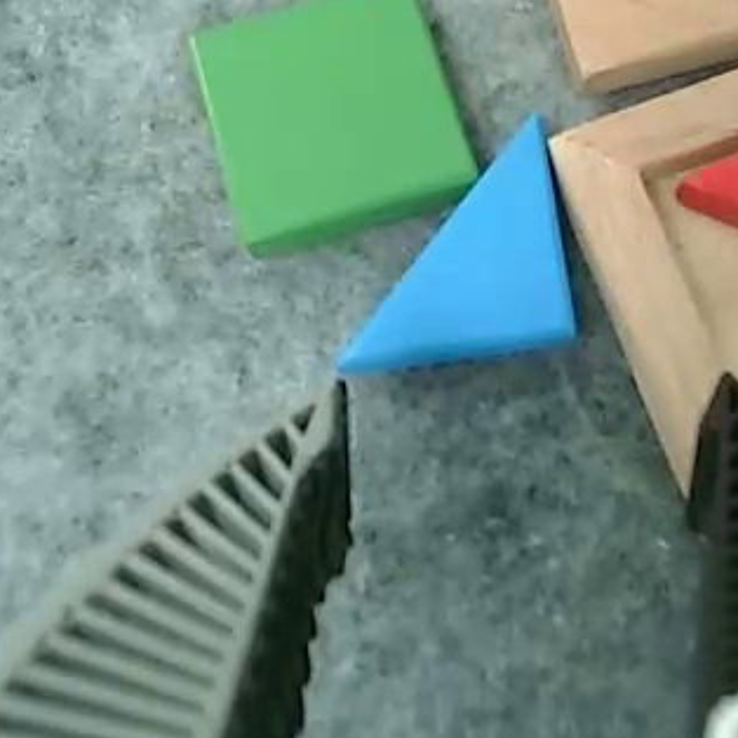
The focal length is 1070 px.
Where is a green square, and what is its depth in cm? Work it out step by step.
Pixel: (325, 92)
Endpoints: (218, 148), (444, 84)
Span in pixels = sqrt((444 - 218)^2 + (148 - 84)^2) = 235 px
Real span ≈ 3.1 cm
Depth = focal length * real span / span in pixels = 1070 * 3.1 / 235 = 14.1 cm
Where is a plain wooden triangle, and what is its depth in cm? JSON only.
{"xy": [642, 17], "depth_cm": 14.7}
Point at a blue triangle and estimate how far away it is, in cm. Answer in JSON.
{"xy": [487, 292], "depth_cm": 13.1}
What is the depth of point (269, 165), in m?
0.139
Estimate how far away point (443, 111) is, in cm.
14.1
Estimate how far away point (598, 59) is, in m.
0.145
